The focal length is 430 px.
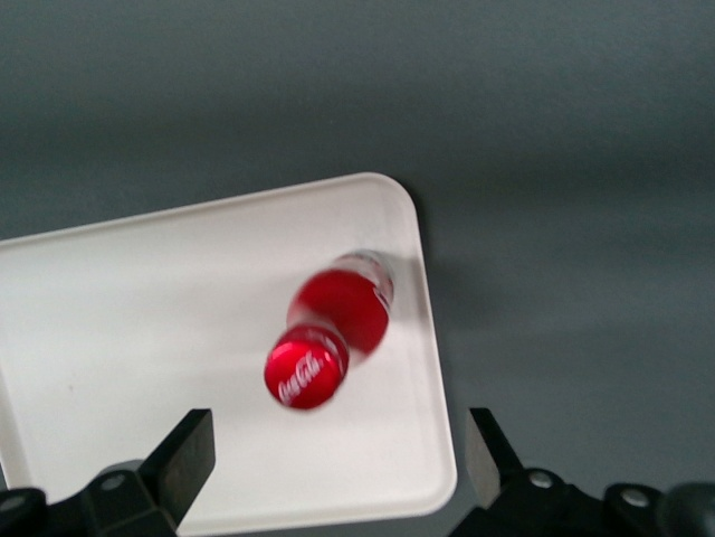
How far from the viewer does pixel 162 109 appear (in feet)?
1.05

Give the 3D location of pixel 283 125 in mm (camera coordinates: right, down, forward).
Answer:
(-58, -105, 314)

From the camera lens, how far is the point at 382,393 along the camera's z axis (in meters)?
0.33

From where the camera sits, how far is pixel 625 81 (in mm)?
293

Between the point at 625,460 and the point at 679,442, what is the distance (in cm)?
4.2

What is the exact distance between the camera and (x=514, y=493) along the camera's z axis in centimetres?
9.0

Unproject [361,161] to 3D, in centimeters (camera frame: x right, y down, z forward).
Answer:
(-0.1, -7.8, 31.3)

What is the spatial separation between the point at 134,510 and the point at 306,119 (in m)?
0.28

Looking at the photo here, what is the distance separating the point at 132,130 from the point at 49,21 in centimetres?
9.8

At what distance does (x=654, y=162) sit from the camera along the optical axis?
298mm

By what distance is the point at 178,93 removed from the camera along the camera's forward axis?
317 mm

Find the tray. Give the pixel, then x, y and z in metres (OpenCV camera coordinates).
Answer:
(134, 292), at (-0.181, 0.019, 0.339)

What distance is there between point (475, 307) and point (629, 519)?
0.794ft

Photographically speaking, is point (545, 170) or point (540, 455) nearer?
point (545, 170)

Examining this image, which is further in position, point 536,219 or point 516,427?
point 516,427

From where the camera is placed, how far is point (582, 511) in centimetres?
9.2

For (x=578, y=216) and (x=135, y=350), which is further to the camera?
(x=135, y=350)

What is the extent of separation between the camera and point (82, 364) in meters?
0.35
